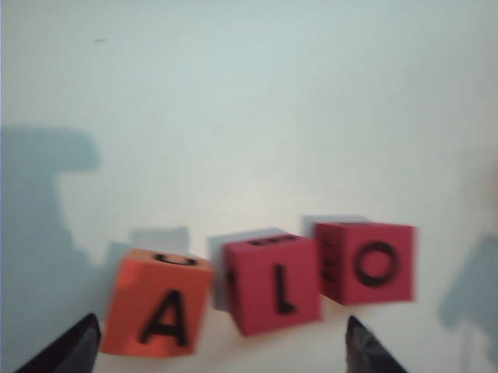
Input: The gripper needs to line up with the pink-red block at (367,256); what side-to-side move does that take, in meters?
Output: The lateral offset of the pink-red block at (367,256) from the gripper fingertips is 0.078 meters to the right.
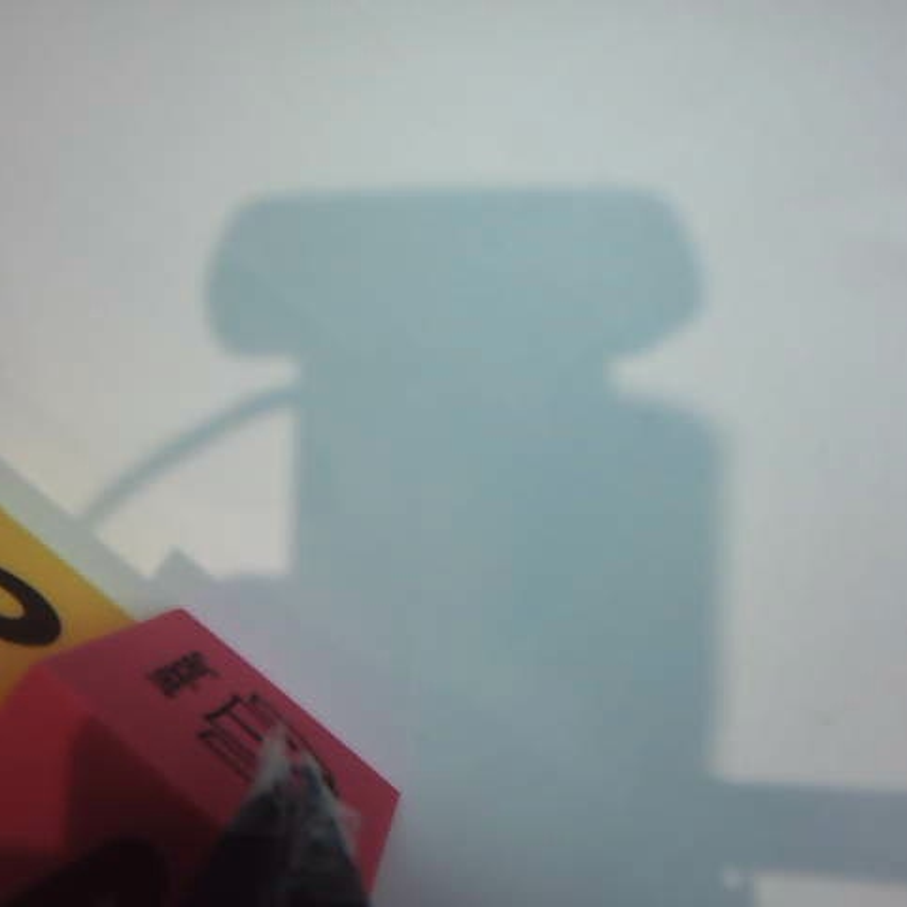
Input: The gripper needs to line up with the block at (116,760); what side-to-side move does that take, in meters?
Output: The lateral offset of the block at (116,760) from the gripper fingertips is 0.022 meters to the left.
